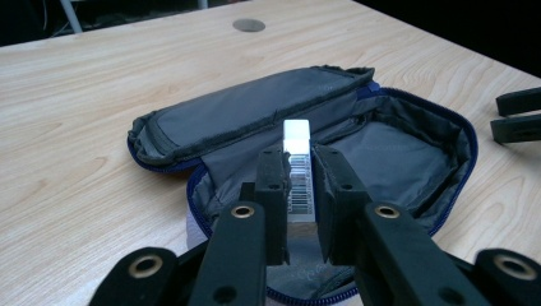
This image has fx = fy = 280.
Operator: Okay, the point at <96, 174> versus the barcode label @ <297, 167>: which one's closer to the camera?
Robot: barcode label @ <297, 167>
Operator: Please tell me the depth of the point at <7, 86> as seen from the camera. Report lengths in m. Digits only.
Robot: 0.28
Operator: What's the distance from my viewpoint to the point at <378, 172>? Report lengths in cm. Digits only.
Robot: 22
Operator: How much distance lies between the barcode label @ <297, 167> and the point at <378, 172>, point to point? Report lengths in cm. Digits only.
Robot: 14
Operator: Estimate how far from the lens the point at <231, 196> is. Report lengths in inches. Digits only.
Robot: 8
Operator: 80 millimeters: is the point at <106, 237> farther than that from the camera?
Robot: yep
